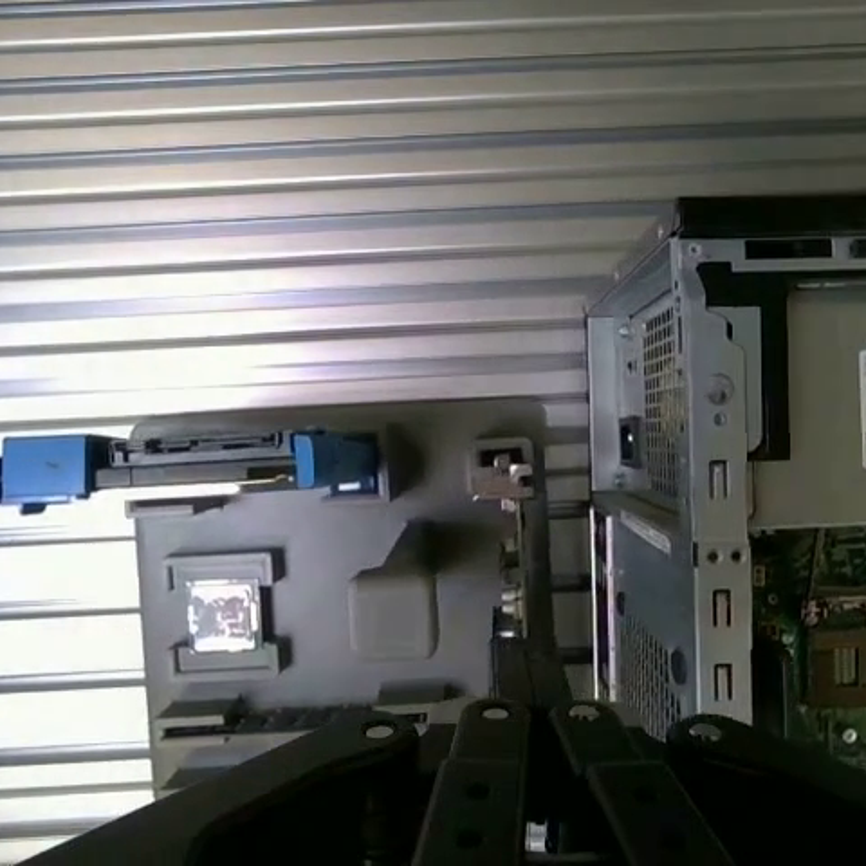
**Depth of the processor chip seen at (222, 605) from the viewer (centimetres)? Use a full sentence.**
From the viewpoint of this photo, the processor chip seen at (222, 605) is 36.1 centimetres away.

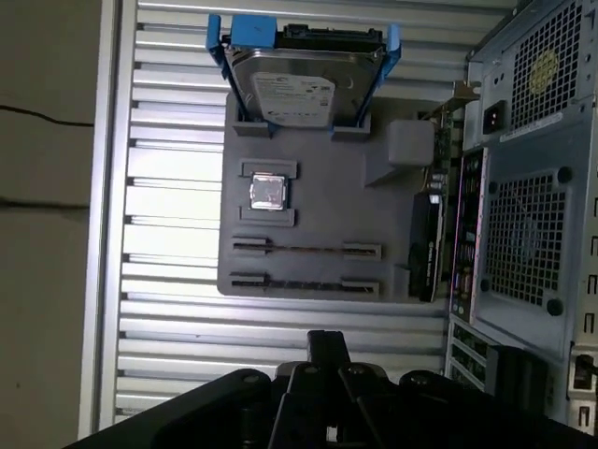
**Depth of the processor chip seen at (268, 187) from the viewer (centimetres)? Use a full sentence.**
From the viewpoint of this photo, the processor chip seen at (268, 187) is 35.8 centimetres away.

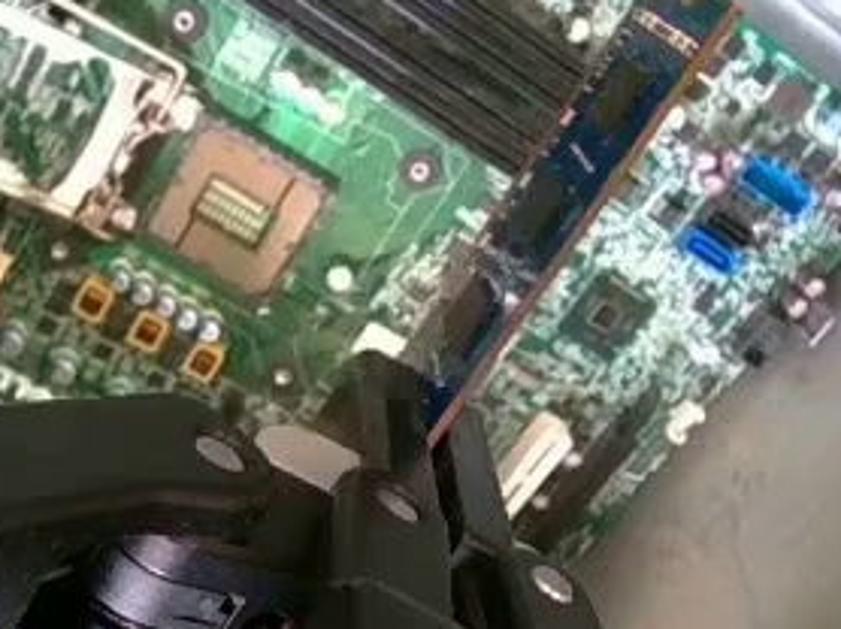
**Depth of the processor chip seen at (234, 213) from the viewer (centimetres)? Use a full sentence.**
From the viewpoint of this photo, the processor chip seen at (234, 213) is 34.0 centimetres away.

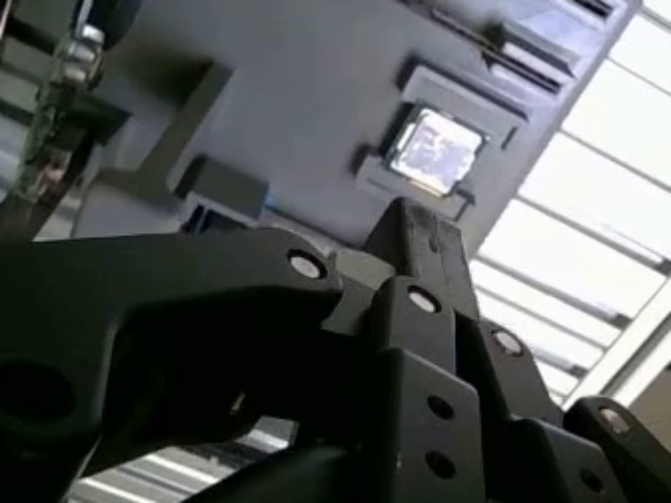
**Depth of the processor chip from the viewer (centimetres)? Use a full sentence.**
From the viewpoint of this photo, the processor chip is 35.6 centimetres away.

